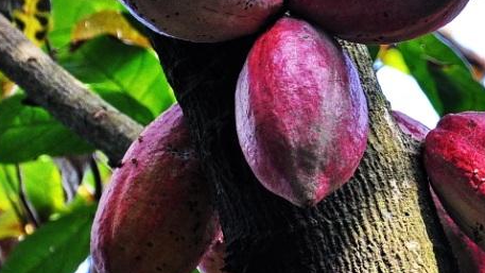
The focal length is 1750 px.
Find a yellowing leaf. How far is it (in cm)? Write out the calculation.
Location: (107, 28)
Endpoints: (73, 26), (146, 37)
Span in pixels = sqrt((146 - 73)^2 + (37 - 26)^2) = 74 px
Physical span: about 8.8 cm
Depth = focal length * physical span / span in pixels = 1750 * 8.8 / 74 = 208.1 cm
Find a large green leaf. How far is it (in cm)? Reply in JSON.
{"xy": [16, 135], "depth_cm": 190.2}
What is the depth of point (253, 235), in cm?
136.5
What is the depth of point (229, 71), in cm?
139.6
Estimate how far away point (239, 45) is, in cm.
140.1
